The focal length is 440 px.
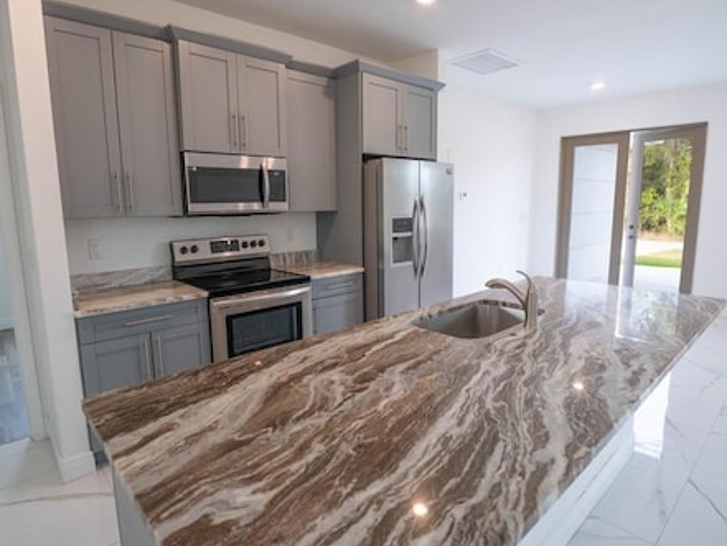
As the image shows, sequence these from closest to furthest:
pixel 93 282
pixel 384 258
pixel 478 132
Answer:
1. pixel 93 282
2. pixel 384 258
3. pixel 478 132

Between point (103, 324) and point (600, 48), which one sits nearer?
point (103, 324)

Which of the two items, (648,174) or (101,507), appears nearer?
(101,507)

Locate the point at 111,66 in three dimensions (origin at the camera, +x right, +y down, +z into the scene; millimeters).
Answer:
(-1377, -1127, 2397)

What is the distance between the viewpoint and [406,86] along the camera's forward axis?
3.48 meters

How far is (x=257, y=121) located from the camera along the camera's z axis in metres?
2.94

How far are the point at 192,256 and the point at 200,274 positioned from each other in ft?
0.45

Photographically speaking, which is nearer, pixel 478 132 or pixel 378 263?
pixel 378 263

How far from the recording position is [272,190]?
307cm

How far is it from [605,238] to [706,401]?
11.0 feet

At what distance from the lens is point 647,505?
2.04 m

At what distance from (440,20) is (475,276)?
312 cm

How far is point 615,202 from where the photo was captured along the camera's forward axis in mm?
5660

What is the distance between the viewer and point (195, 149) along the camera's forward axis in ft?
8.85

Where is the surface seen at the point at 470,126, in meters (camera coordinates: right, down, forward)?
(1.23, -1.69, 5.05)

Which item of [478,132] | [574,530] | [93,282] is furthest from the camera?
[478,132]

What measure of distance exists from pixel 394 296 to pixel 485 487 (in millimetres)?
2601

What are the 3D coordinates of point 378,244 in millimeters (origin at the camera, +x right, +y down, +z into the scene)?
(111, -214, 3301)

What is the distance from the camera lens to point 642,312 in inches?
82.5

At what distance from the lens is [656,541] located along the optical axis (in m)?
1.83

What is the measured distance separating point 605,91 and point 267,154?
4238 millimetres

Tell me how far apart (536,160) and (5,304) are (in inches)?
269

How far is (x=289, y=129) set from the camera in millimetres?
3168
